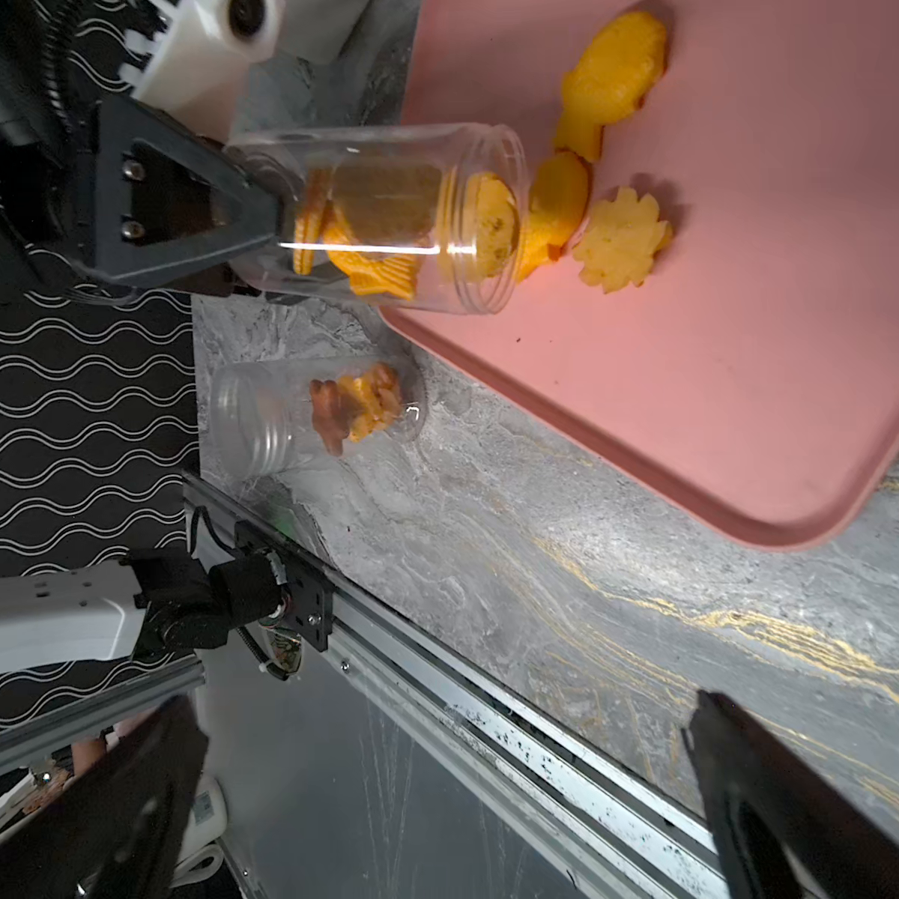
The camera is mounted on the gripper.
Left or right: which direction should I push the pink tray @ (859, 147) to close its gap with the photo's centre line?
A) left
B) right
A
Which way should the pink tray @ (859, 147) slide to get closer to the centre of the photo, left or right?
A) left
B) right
A
